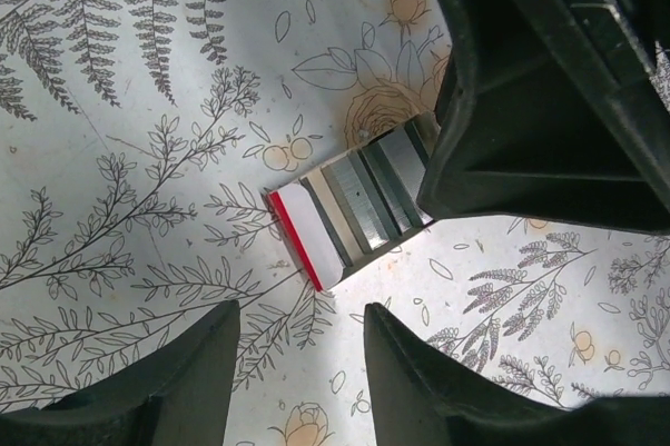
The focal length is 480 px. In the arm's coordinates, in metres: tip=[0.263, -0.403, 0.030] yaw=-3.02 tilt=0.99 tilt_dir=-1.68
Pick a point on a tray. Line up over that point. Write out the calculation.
Tray: at (308, 240)
Going straight down, the gripper lands at: (282, 308)
Error right in the picture ≈ 0.006 m
Error up in the picture ≈ 0.022 m
Picture right, in the arm's axes = (cos(yaw), sin(yaw)) = (cos(-3.02), sin(-3.02)) = (-0.993, -0.121)
Picture up, in the arm's axes = (-sin(yaw), cos(yaw)) = (0.121, -0.993)
Move = error right × picture right + error up × picture up = 0.006 × (-0.993, -0.121) + 0.022 × (0.121, -0.993) = (-0.003, -0.023) m
New position = tip + move = (0.263, -0.403) + (-0.003, -0.023) = (0.260, -0.426) m
Length of the move = √((-0.003)² + (-0.023)²) = 0.023 m
Lined up before moving (within 0.02 m)? 0.023 ≥ 0.02, so no
